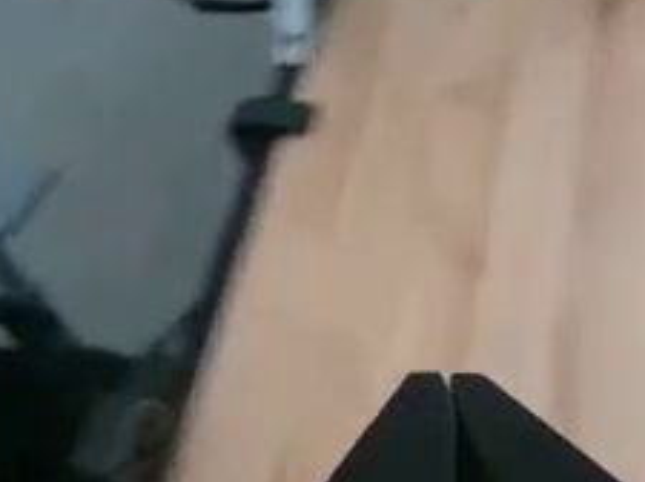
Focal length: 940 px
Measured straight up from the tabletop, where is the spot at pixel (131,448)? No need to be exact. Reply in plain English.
The spot at pixel (131,448) is 2 inches above the tabletop.
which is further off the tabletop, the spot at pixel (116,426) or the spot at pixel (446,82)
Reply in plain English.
Of the spot at pixel (116,426) and the spot at pixel (446,82), the spot at pixel (116,426) is higher.
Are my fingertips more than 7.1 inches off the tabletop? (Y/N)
Y
